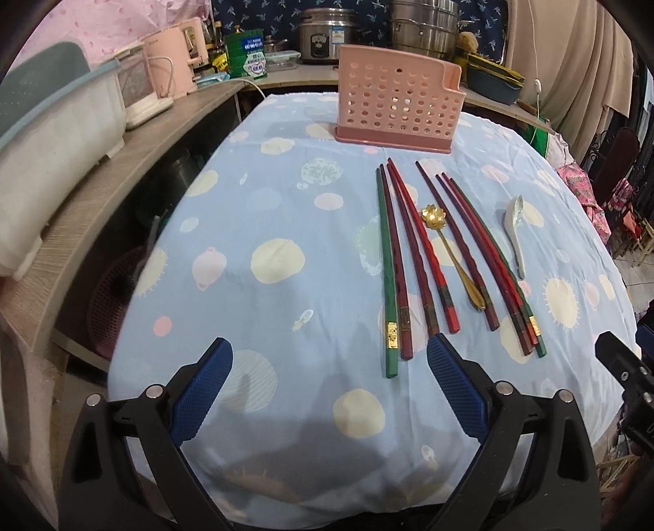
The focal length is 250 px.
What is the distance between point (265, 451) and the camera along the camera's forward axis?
0.122m

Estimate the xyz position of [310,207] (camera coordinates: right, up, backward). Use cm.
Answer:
(-1.7, 5.8, -24.9)

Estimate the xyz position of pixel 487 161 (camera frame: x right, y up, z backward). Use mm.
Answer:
(261, 170, -327)

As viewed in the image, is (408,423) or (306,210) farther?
(306,210)

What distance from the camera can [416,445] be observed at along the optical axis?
0.404ft

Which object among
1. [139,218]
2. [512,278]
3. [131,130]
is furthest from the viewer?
[139,218]

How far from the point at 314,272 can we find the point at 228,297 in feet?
0.239

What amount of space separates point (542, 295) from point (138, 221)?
0.816 metres

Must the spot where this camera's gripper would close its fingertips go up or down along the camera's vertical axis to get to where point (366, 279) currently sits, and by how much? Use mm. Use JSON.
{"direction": "up", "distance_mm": 23}

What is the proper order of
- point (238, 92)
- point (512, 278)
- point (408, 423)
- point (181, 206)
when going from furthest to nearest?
point (238, 92) → point (181, 206) → point (512, 278) → point (408, 423)

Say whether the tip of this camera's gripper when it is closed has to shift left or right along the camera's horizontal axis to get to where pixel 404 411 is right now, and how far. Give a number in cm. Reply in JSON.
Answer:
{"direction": "right", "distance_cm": 5.0}

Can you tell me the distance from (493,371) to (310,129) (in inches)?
15.32

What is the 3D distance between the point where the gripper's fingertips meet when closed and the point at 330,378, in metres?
0.046

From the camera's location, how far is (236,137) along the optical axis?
35.1cm

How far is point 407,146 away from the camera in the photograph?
326 millimetres

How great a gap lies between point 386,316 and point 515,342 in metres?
0.120

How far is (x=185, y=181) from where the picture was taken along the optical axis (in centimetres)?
54.4

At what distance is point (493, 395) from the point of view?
0.062 meters

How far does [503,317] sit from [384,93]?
29.5cm

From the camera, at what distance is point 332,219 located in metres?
0.239

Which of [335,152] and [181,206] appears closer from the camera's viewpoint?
[181,206]

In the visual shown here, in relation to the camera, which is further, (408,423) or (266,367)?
(266,367)

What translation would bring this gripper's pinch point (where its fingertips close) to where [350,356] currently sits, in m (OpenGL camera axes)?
(0.015, -0.028, -0.032)

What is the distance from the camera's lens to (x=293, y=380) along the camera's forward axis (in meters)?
0.152

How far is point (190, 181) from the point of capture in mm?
563

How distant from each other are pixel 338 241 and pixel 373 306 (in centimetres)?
6.9

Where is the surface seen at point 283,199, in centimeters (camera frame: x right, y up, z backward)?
(-4.6, 7.0, -25.7)
